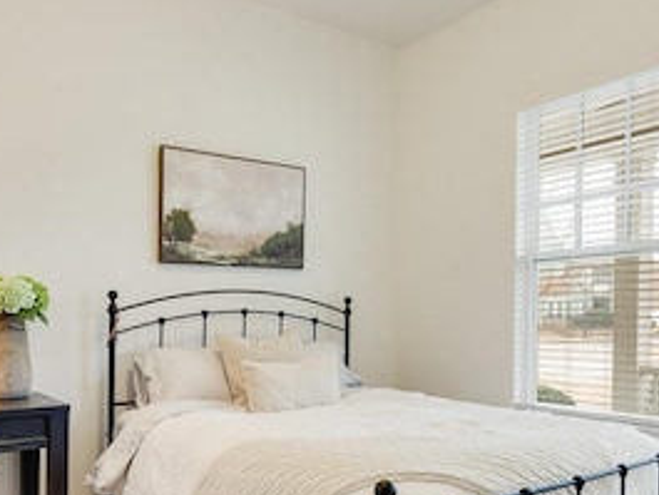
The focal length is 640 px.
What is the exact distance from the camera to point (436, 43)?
4363 millimetres

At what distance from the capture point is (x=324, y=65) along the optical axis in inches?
167

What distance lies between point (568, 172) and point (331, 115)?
150cm

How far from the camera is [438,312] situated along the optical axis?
4102 mm

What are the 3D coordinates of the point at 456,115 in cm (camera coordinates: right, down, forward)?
(79, -79, 417)

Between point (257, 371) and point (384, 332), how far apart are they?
1.62 metres

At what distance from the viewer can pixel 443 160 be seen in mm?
4222

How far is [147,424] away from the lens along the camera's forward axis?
2660 mm

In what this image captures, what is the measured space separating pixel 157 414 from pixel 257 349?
0.63 m

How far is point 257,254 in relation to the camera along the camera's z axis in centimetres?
377

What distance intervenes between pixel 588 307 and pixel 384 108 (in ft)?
6.45

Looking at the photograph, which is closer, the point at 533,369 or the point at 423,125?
the point at 533,369

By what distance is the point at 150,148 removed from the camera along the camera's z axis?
3.51m

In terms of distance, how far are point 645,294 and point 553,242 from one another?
0.60 metres

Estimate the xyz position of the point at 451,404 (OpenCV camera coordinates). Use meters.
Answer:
(0.59, 0.77, 3.06)

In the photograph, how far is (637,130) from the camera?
328 centimetres

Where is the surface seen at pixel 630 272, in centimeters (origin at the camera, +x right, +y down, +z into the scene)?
(149, 14, 322)

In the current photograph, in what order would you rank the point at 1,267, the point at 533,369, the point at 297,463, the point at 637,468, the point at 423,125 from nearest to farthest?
the point at 297,463, the point at 637,468, the point at 1,267, the point at 533,369, the point at 423,125

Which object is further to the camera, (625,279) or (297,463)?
(625,279)

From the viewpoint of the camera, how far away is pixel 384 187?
14.7ft

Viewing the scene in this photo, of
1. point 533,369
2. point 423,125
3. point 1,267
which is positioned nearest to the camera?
point 1,267

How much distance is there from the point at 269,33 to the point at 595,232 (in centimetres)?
219

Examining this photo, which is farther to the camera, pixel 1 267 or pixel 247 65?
pixel 247 65
